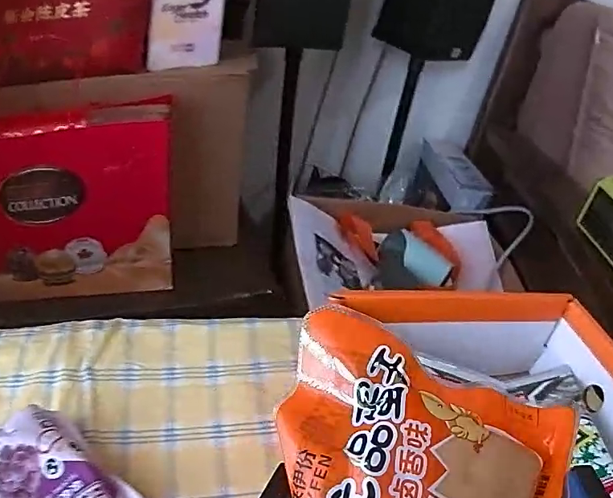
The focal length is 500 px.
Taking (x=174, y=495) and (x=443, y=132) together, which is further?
(x=443, y=132)

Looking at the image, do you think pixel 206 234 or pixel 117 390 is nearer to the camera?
pixel 117 390

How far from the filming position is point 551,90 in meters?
0.871

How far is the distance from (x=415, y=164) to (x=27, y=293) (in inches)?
33.37

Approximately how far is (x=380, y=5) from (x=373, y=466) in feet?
3.171

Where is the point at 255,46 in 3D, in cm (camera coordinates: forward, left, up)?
(69.5, 8.9, 30.0)

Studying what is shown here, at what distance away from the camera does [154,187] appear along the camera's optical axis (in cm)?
56.3

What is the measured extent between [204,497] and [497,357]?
0.216 metres

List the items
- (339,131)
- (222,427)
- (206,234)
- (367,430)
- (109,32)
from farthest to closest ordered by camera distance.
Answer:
(339,131) > (206,234) > (109,32) > (222,427) > (367,430)

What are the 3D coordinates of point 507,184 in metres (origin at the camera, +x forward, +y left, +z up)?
(0.883, -0.371, 0.132)

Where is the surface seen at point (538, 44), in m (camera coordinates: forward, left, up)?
(0.914, -0.454, 0.458)

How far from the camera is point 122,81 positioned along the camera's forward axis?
1.848 ft

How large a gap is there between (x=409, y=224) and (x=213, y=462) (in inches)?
23.50

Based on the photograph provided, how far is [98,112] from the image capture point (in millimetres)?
527

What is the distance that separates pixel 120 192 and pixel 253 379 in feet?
1.119

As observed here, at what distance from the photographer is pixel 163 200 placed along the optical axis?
575 mm

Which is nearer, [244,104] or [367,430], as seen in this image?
[367,430]

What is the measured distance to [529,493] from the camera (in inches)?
3.74

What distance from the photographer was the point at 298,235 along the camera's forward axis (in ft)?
2.180

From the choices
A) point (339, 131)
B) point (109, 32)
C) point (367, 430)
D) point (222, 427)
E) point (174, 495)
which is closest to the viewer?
point (367, 430)

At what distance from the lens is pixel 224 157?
0.656m

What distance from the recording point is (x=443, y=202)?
0.942 m

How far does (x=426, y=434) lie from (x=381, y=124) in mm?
987
